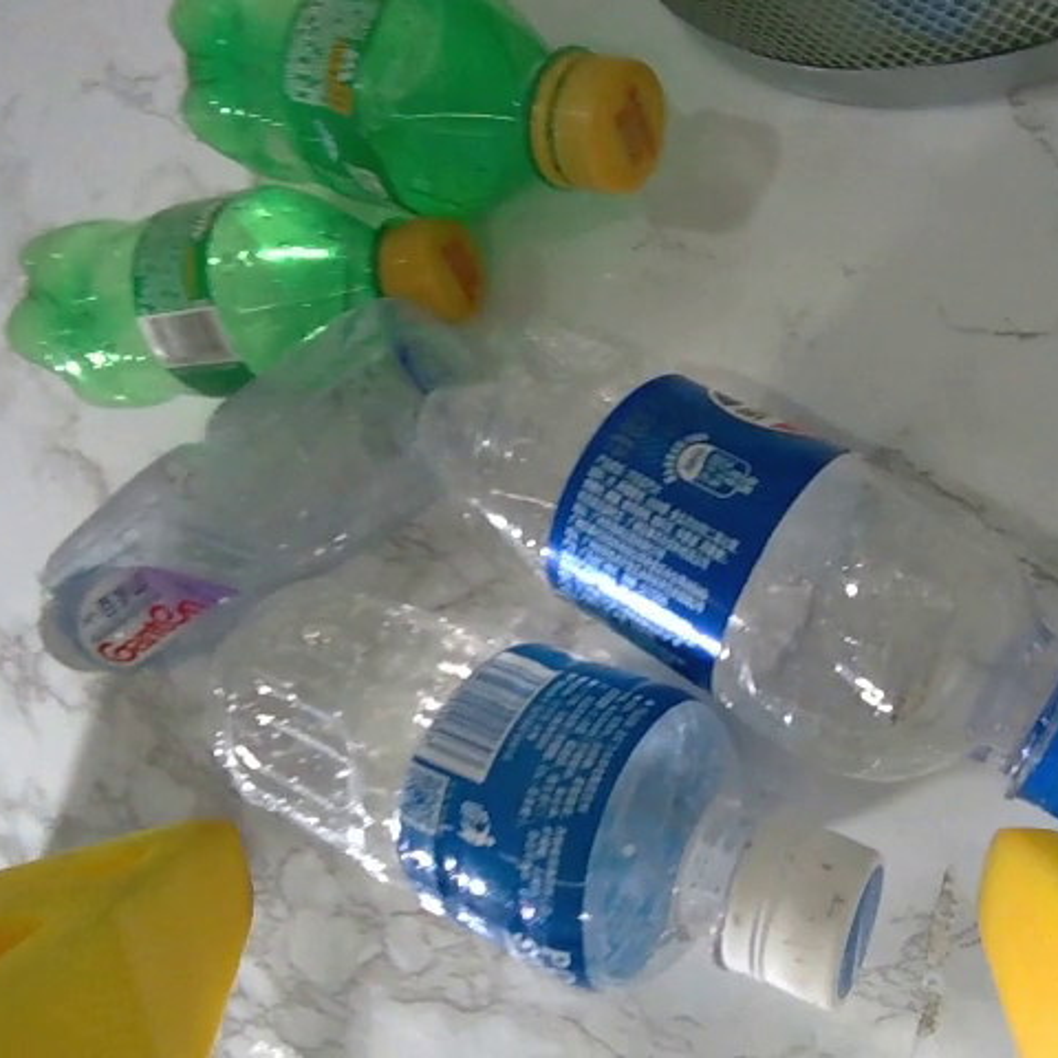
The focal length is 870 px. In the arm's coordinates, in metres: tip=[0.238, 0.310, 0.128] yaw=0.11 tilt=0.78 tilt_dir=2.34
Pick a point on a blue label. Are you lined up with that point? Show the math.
Blue label: at (686, 479)
Going straight down, the gripper lands at: (886, 772)
Gap right in the picture ~ -0.019 m
Gap up in the picture ~ 0.056 m
Picture right, in the arm's axes = (cos(yaw), sin(yaw)) = (cos(0.11), sin(0.11)) = (0.994, 0.110)
Picture up, in the arm's axes = (-sin(yaw), cos(yaw)) = (-0.110, 0.994)
Move = gap right * picture right + gap up * picture up = -0.019 * (0.994, 0.110) + 0.056 * (-0.110, 0.994) = (-0.025, 0.054) m
Target = tip + move = (0.238, 0.310) + (-0.025, 0.054) = (0.213, 0.364) m
Distance to move = sqrt((-0.025)**2 + 0.054**2) = 0.060 m
Lined up (within 0.02 m)? 0.060 >= 0.02, so no
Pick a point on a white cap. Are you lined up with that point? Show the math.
White cap: at (803, 893)
Going straight down, the gripper lands at: (886, 772)
Gap right in the picture ~ -0.005 m
Gap up in the picture ~ -0.017 m
Picture right, in the arm's axes = (cos(yaw), sin(yaw)) = (cos(0.11), sin(0.11)) = (0.994, 0.110)
Picture up, in the arm's axes = (-sin(yaw), cos(yaw)) = (-0.110, 0.994)
Move = gap right * picture right + gap up * picture up = -0.005 * (0.994, 0.110) + (-0.017) * (-0.110, 0.994) = (-0.003, -0.017) m
Target = tip + move = (0.238, 0.310) + (-0.003, -0.017) = (0.235, 0.293) m
Distance to move = sqrt((-0.003)**2 + (-0.017)**2) = 0.017 m
Lined up (within 0.02 m)? 0.017 < 0.02, so yes
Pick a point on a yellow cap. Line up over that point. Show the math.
Yellow cap: at (598, 104)
Going straight down, the gripper lands at: (886, 772)
Gap right in the picture ~ -0.045 m
Gap up in the picture ~ 0.149 m
Picture right, in the arm's axes = (cos(yaw), sin(yaw)) = (cos(0.11), sin(0.11)) = (0.994, 0.110)
Picture up, in the arm's axes = (-sin(yaw), cos(yaw)) = (-0.110, 0.994)
Move = gap right * picture right + gap up * picture up = -0.045 * (0.994, 0.110) + 0.149 * (-0.110, 0.994) = (-0.061, 0.143) m
Target = tip + move = (0.238, 0.310) + (-0.061, 0.143) = (0.177, 0.453) m
Distance to move = sqrt((-0.061)**2 + 0.143**2) = 0.155 m
Lined up before the move (within 0.02 m)? 0.155 >= 0.02, so no
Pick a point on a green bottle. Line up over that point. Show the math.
Green bottle: at (186, 298)
Going straight down, the gripper lands at: (886, 772)
Gap right in the picture ~ -0.172 m
Gap up in the picture ~ 0.126 m
Picture right, in the arm's axes = (cos(yaw), sin(yaw)) = (cos(0.11), sin(0.11)) = (0.994, 0.110)
Picture up, in the arm's axes = (-sin(yaw), cos(yaw)) = (-0.110, 0.994)
Move = gap right * picture right + gap up * picture up = -0.172 * (0.994, 0.110) + 0.126 * (-0.110, 0.994) = (-0.185, 0.106) m
Target = tip + move = (0.238, 0.310) + (-0.185, 0.106) = (0.053, 0.416) m
Distance to move = sqrt((-0.185)**2 + 0.106**2) = 0.213 m
Lined up before the move (within 0.02 m)? 0.213 >= 0.02, so no
